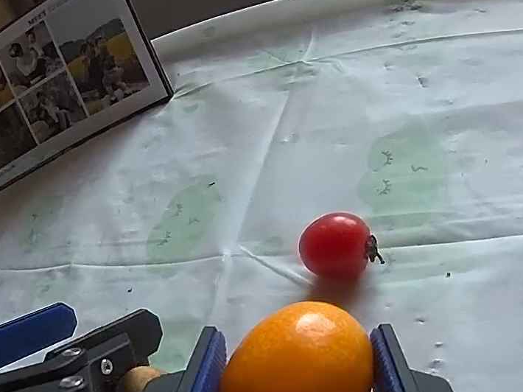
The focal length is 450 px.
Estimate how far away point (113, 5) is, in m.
0.348
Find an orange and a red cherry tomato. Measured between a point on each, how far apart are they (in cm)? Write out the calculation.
Orange: at (295, 386), depth ≈ 9.9 cm
Red cherry tomato: at (336, 246), depth ≈ 17.5 cm
Offset across the image ≈ 3.2 cm
Depth offset = 17.5 − 9.9 = 7.6 cm
Distance = √(offset across the image² + depth offset²) = √(3.2² + 7.6²) = 8.2 cm
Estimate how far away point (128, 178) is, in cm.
31.0
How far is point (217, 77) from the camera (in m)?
0.378
